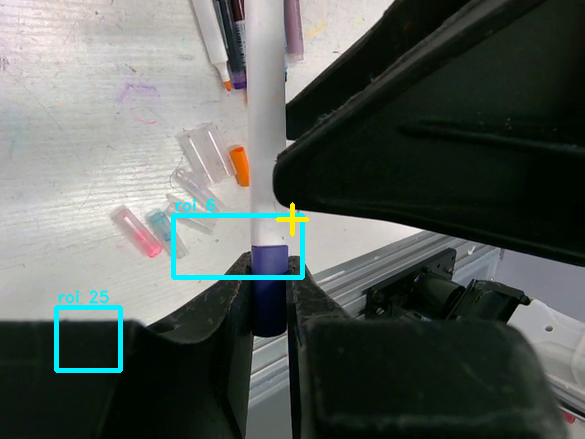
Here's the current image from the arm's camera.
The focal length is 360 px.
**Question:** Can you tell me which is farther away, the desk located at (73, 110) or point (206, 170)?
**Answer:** point (206, 170)

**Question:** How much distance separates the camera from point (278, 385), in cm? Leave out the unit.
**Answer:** 40.6

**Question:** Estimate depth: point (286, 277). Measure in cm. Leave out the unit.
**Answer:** 11.8

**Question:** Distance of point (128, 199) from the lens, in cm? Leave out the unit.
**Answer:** 24.7

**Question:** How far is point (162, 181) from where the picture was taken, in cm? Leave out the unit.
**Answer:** 25.8

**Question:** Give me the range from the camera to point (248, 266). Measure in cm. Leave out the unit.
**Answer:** 12.7

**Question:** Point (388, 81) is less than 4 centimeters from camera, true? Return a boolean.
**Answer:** false

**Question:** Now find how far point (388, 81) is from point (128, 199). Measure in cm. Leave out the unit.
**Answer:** 21.7

